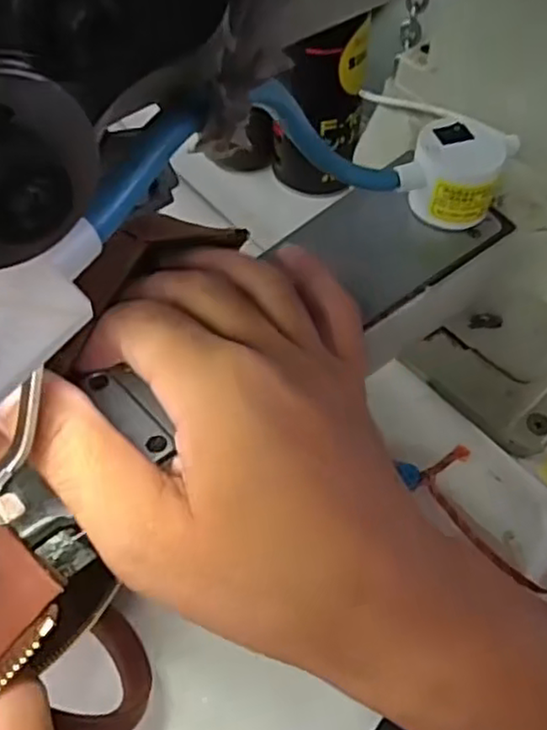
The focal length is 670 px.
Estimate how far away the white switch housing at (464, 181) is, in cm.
28.0
